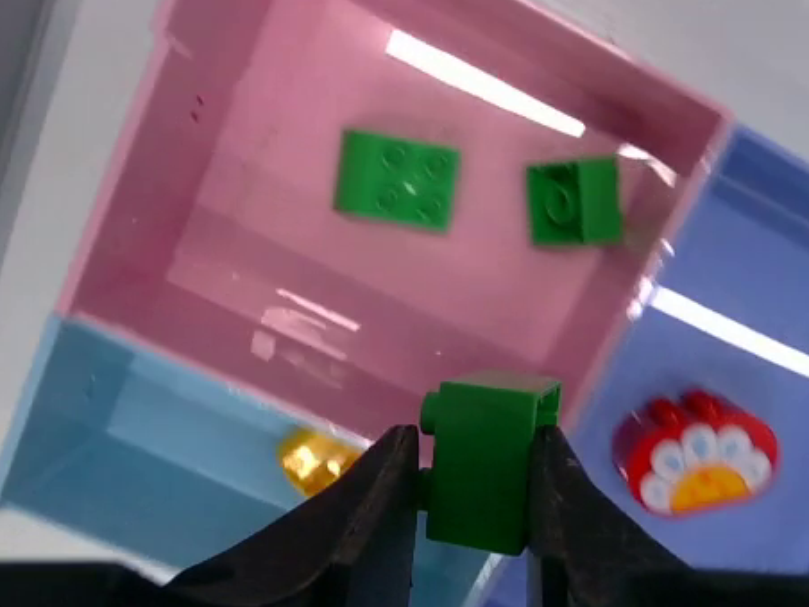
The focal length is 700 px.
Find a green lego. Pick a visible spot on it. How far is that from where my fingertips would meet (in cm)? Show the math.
Where the fingertips would meet: at (464, 443), depth: about 14.9 cm
Green lego: at (396, 181), depth: about 26.3 cm
Forward = object depth - fingertip depth = 26.3 - 14.9 = 11.4 cm
Right of the fingertips: about -3.0 cm
Down from the fingertips: about -8.5 cm
Total distance = sqrt(forward^2 + right^2 + down^2) = sqrt(11.4^2 + (-3.0)^2 + (-8.5)^2) = 14.5 cm
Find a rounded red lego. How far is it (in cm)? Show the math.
Position in the image: (695, 452)
Edge pixels: (618, 468), (771, 432)
Size in pixels = sqrt((771 - 618)^2 + (468 - 432)^2) = 157 px
Real size: about 6.3 cm
Depth = focal length * real size / size in pixels = 700 * 6.3 / 157 = 28.1 cm
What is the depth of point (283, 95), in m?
0.274
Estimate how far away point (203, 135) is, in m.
0.258
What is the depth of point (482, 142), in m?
0.281
